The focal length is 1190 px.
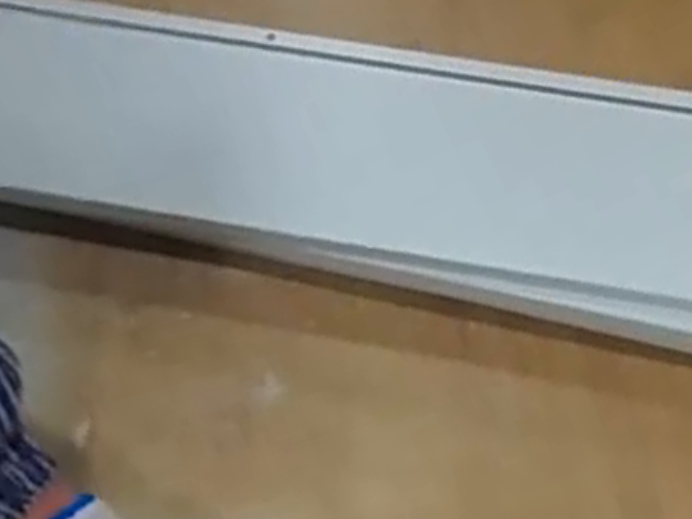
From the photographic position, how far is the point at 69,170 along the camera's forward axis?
75.2 cm

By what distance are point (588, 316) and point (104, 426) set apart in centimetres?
27.0

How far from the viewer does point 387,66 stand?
0.73 m

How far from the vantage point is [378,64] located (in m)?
0.73

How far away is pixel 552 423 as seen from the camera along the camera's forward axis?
2.106 feet

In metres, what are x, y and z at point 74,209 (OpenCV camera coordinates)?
(-0.155, -0.029, 0.708)

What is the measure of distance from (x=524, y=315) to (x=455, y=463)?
0.09 m

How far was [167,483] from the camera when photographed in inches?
25.42

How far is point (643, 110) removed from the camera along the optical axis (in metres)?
0.68

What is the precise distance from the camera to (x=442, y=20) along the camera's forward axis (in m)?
0.86

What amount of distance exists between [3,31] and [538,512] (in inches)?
17.49

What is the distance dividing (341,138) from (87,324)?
183 mm

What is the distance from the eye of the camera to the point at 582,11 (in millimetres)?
830

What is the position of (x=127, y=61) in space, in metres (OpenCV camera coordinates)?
(-0.134, -0.123, 0.753)

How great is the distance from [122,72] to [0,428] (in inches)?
12.76

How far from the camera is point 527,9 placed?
2.760 feet

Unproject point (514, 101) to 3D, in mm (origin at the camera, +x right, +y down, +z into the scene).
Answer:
(100, -94, 703)

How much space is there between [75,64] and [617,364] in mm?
379
